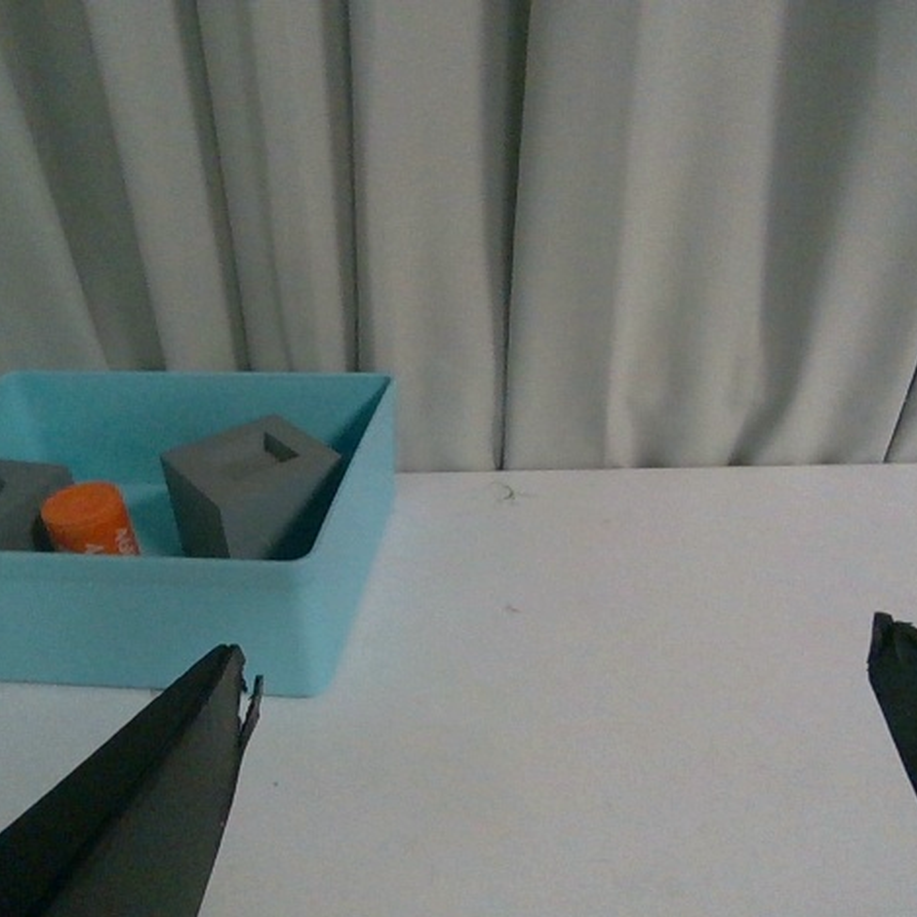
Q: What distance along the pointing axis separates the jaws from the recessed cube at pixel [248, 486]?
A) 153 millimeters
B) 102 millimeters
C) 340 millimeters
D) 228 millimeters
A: C)
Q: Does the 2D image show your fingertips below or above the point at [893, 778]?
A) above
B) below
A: A)
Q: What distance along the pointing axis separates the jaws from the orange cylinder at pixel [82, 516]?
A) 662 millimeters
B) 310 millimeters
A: B)
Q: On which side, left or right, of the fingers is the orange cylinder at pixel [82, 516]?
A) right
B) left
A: B)
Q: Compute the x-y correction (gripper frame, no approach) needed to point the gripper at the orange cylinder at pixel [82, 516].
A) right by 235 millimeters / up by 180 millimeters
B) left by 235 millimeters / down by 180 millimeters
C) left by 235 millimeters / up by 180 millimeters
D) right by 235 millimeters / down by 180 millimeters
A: B)
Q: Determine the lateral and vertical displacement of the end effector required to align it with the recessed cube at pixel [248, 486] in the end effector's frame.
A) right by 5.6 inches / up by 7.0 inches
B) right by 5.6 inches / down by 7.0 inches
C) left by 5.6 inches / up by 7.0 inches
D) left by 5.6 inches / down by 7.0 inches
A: D)
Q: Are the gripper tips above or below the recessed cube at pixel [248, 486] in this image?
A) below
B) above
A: A)
